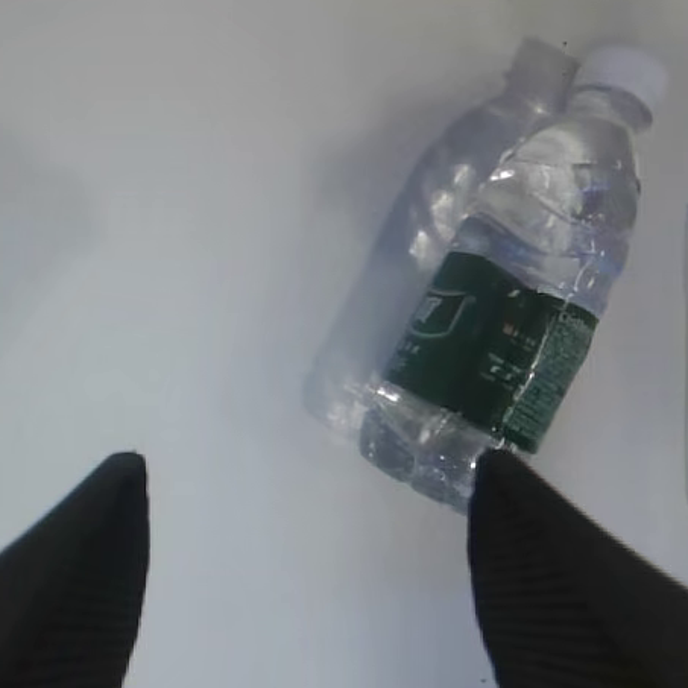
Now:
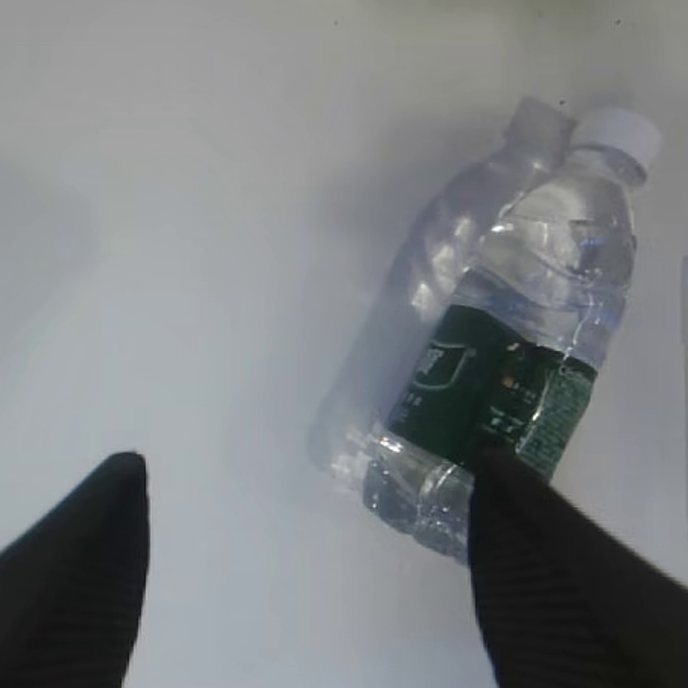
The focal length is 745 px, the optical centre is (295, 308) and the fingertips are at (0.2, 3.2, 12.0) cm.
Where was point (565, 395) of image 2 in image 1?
[565, 342]
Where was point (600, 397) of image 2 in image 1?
[600, 343]
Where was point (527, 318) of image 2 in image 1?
[528, 264]
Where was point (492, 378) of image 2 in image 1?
[492, 326]
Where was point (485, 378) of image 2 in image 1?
[484, 326]
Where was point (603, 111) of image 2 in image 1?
[607, 50]
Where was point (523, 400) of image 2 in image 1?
[522, 347]
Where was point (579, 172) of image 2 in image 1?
[582, 115]
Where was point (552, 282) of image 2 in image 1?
[554, 227]
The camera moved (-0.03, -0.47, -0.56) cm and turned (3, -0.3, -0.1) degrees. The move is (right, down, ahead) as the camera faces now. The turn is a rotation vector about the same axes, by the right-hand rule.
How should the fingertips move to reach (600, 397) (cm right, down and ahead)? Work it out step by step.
Same point in image 1: (600, 343)
Lens distortion: small, but the parallax is too slight for a reliable depth
Depth by eye ~ 31.6 cm
Right of the camera = (x - centre x) * depth / focal length = (600 - 295) * 31.6 / 745 = 12.9 cm
Down from the camera = (y - centre y) * depth / focal length = (397 - 308) * 31.6 / 745 = 3.8 cm
From the fingertips = (right, down, depth) - fingertips = (12.9, 3.8, 31.6) - (0.2, 3.2, 12.0) = (12.7, 0.6, 19.6) cm
Between the fingers? no
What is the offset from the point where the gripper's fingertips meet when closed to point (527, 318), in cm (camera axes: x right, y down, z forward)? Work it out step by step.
Same point in image 1: (528, 264)
Lens distortion: small, but the parallax is too slight for a reliable depth
Depth by eye ~ 26.0 cm
Right of the camera = (x - centre x) * depth / focal length = (527 - 295) * 26.0 / 745 = 8.1 cm
Down from the camera = (y - centre y) * depth / focal length = (318 - 308) * 26.0 / 745 = 0.3 cm
From the fingertips = (right, down, depth) - fingertips = (8.1, 0.3, 26.0) - (0.2, 3.2, 12.0) = (7.9, -2.9, 14.0) cm
Between the fingers? no
